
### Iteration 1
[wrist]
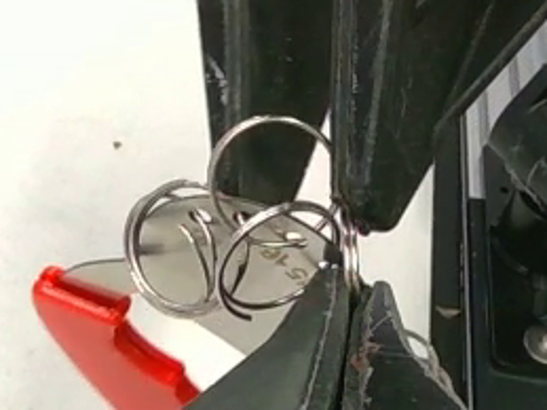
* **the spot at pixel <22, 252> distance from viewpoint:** 55.1 cm
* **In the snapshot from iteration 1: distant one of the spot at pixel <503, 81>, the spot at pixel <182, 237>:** the spot at pixel <503, 81>

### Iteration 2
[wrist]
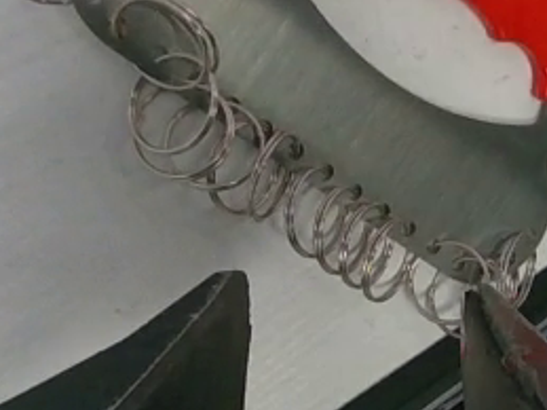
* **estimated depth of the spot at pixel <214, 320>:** 12.1 cm
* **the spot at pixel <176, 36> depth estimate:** 19.1 cm

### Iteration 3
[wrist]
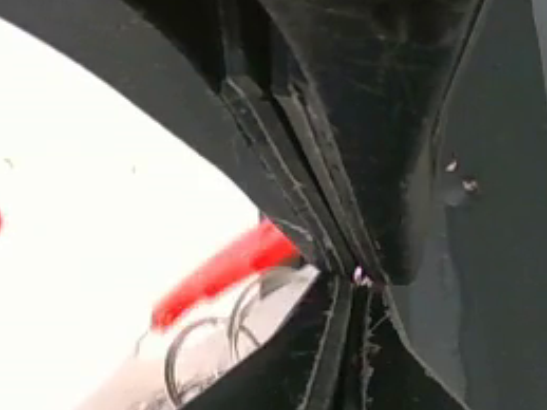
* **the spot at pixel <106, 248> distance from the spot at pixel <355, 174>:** 28.0 cm
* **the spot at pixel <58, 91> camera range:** 37.8 cm
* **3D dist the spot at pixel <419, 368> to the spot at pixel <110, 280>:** 27.5 cm
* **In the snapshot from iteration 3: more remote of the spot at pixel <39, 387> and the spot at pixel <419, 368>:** the spot at pixel <39, 387>
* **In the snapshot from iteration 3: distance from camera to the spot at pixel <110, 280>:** 36.0 cm
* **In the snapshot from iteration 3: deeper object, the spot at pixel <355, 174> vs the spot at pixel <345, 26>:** the spot at pixel <355, 174>
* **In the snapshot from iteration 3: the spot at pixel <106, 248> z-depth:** 36.3 cm
